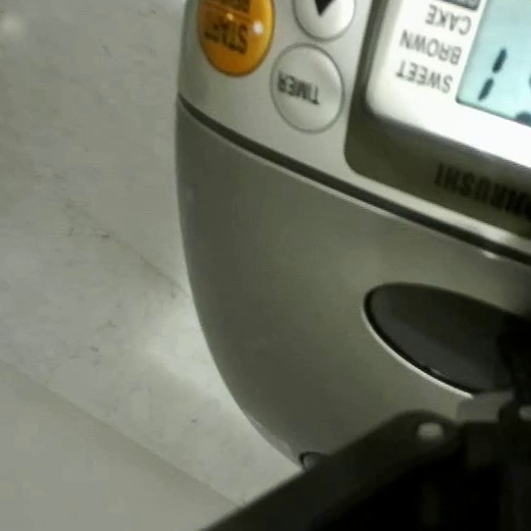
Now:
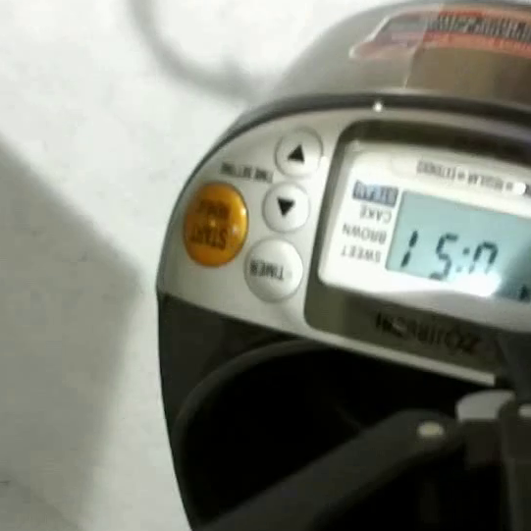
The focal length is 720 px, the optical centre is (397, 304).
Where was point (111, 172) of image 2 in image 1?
out of view
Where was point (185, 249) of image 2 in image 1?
[200, 47]
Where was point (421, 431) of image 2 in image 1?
on the gripper
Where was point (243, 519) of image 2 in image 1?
on the gripper
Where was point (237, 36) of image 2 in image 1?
out of view
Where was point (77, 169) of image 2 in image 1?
out of view
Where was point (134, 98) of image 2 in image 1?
out of view
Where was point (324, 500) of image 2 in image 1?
on the gripper
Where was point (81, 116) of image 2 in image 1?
out of view
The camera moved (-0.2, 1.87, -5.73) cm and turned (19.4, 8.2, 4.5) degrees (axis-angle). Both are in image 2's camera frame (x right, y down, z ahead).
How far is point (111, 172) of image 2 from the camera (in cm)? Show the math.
In image 1: out of view, so can't triangulate
Depth by eye: about 44.1 cm
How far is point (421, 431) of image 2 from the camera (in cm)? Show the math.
In image 1: it moves with the camera, so can't triangulate
Depth by eye: about 11.9 cm
